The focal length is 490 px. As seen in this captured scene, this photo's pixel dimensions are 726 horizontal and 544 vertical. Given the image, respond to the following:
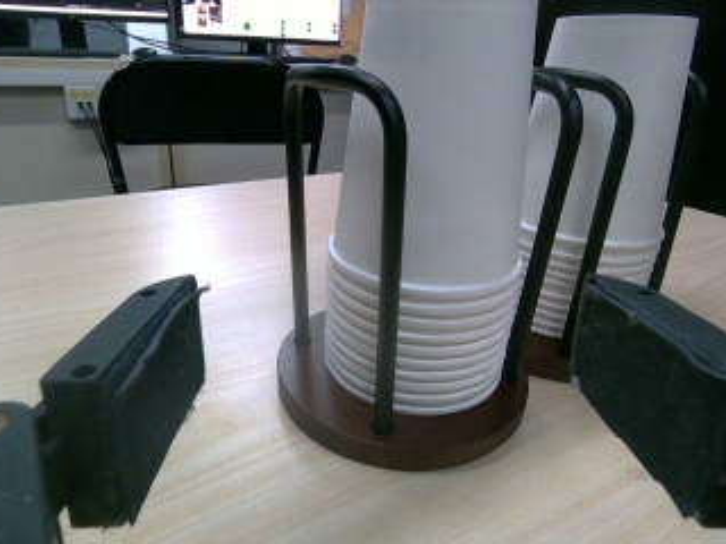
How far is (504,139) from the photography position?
0.156 meters

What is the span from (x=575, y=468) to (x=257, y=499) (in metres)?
0.114

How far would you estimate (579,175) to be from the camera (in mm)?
215

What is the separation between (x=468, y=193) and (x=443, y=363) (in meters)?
0.061

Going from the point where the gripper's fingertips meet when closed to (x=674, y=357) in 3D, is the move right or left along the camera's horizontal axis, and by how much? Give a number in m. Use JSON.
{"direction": "right", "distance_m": 0.041}

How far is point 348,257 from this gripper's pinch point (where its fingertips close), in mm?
64

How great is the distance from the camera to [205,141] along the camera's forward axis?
1.003 metres

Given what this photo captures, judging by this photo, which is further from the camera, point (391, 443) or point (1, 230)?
point (1, 230)

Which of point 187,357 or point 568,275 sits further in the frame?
point 568,275

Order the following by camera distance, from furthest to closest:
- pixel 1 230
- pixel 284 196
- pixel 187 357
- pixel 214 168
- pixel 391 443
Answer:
pixel 214 168, pixel 284 196, pixel 1 230, pixel 391 443, pixel 187 357

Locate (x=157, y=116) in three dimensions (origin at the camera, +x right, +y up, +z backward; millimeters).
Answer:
(-399, 302, -934)

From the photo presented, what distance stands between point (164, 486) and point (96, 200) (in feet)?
1.173

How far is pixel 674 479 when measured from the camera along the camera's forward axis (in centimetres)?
7.3

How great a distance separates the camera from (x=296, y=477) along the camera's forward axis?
169 millimetres

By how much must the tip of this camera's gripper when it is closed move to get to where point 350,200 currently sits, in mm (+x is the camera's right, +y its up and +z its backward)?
(-8, 32, -58)

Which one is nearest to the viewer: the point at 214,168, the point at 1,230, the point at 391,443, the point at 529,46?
the point at 529,46

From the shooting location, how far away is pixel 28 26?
1.484 metres

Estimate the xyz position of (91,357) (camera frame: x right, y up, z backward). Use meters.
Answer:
(-0.038, -0.012, -0.066)

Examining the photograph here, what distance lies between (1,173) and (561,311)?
146.0cm

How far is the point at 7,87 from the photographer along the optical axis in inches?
45.96

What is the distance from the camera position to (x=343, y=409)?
0.608 feet

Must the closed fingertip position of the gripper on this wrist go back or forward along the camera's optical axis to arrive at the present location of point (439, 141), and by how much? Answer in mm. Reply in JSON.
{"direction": "forward", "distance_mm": 36}

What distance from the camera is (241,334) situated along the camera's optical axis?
250 mm

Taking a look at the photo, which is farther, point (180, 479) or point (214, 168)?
point (214, 168)

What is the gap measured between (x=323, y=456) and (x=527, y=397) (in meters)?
0.086

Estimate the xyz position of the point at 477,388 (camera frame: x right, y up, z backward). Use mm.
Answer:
(43, -44, -189)

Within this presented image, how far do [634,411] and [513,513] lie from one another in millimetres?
98
